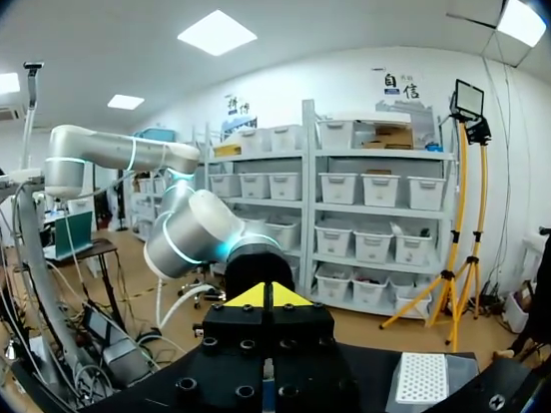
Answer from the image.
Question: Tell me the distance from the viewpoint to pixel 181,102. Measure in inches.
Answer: That's 123.7 in.

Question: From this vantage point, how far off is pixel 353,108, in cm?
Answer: Estimated at 183.3 cm.

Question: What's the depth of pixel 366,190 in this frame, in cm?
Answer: That's 142.0 cm.

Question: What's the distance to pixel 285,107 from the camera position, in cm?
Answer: Close to 219.9 cm.

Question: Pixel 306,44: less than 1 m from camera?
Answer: No

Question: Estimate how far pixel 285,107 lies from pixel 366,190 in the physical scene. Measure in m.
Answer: About 1.379 m apart.

